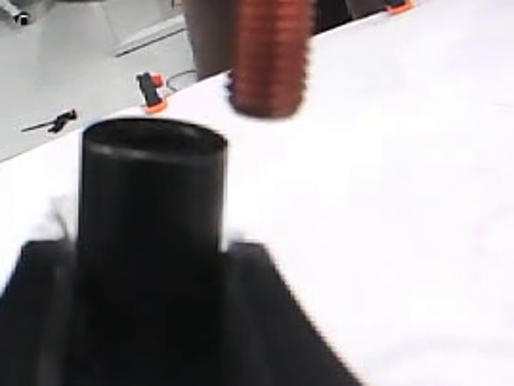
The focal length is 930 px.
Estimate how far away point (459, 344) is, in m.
0.377
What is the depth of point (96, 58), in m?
3.018
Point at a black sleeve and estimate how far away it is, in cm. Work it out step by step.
Location: (149, 218)
Edge pixels: (75, 269), (222, 278)
Size in pixels = √((222 - 75)² + (278 - 269)²) = 147 px
Actual size ≈ 1.7 cm
Distance = focal length · actual size / size in pixels = 930 · 1.7 / 147 = 10.8 cm
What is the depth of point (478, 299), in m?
0.396
